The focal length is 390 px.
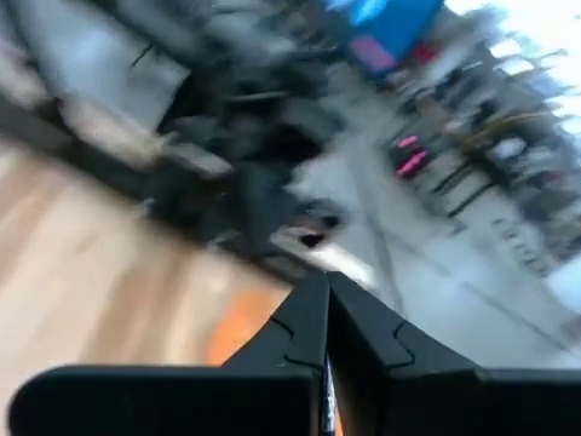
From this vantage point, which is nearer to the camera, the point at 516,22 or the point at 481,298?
the point at 481,298

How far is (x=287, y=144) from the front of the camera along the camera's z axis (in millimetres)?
366

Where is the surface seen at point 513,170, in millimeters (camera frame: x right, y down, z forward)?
(2600, -557, 4537)

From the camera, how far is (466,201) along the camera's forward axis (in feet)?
16.585

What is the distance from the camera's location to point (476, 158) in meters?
4.659

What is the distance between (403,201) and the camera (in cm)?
415.9

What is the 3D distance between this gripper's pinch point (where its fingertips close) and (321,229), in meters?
0.295

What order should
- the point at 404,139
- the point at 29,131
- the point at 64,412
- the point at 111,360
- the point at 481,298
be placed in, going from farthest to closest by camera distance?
the point at 404,139 → the point at 481,298 → the point at 29,131 → the point at 111,360 → the point at 64,412

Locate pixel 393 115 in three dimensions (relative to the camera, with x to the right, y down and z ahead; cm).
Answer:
(132.4, -130.8, 500.7)

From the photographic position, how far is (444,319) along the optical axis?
2817 mm

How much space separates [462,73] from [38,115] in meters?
4.879

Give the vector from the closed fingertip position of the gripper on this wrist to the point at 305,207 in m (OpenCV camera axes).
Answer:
(0.004, -0.029, 0.260)

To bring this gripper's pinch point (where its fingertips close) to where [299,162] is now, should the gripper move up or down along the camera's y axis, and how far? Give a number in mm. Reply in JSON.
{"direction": "up", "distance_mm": 71}

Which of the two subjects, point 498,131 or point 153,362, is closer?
point 153,362

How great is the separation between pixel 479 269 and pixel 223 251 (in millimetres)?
4169

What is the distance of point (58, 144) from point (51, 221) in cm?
12.5

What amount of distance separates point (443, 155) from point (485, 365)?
282.2 cm

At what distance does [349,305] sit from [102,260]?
0.421 metres

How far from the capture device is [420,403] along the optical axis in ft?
0.150

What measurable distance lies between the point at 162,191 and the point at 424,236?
11.708ft

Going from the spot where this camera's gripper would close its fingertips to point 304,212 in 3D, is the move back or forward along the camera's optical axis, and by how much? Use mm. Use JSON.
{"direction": "forward", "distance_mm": 264}

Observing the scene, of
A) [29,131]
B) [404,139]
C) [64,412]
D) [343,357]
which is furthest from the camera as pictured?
[404,139]

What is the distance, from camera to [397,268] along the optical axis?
2944 mm

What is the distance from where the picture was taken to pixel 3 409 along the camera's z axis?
292 millimetres

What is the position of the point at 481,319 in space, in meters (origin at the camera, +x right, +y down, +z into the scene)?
(1.583, 0.838, 3.232)

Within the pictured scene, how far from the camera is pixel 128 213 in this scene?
513 millimetres
